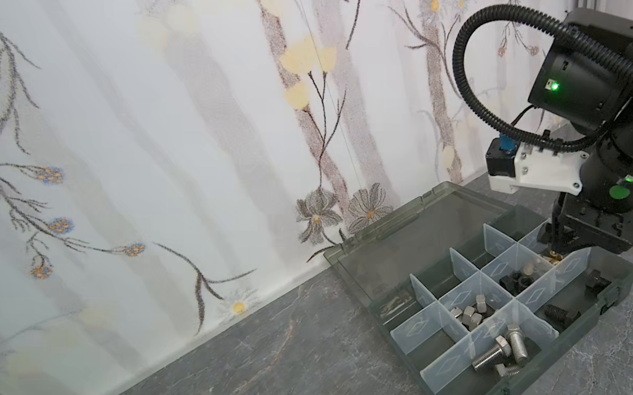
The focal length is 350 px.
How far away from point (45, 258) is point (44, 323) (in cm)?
9.0

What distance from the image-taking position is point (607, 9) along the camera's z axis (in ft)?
2.052

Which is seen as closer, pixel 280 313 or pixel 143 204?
pixel 143 204

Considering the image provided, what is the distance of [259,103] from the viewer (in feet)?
1.784

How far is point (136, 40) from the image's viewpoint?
474 mm

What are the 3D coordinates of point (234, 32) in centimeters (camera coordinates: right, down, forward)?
(-9.8, -19.9, 50.1)

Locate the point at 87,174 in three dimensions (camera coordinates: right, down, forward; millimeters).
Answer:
(-276, -24, 513)

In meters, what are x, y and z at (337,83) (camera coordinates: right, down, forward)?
(0.039, -0.168, 0.569)

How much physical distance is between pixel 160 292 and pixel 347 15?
486mm

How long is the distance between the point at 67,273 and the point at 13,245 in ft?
0.202

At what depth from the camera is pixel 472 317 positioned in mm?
405

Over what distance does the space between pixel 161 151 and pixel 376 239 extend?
0.357 meters

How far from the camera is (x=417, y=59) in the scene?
0.599 meters

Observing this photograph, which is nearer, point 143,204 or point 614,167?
point 614,167

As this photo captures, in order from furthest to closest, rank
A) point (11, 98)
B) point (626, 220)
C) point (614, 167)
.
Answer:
1. point (11, 98)
2. point (626, 220)
3. point (614, 167)

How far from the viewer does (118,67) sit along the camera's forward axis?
1.572 feet

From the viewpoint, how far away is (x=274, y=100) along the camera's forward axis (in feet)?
1.800

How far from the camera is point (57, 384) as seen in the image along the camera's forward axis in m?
0.580

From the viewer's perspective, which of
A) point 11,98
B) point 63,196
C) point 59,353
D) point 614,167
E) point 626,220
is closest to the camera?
point 614,167

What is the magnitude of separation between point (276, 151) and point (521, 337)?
0.429 meters

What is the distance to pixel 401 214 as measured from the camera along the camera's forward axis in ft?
2.183

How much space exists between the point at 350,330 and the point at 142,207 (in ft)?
1.092

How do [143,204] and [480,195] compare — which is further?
[480,195]
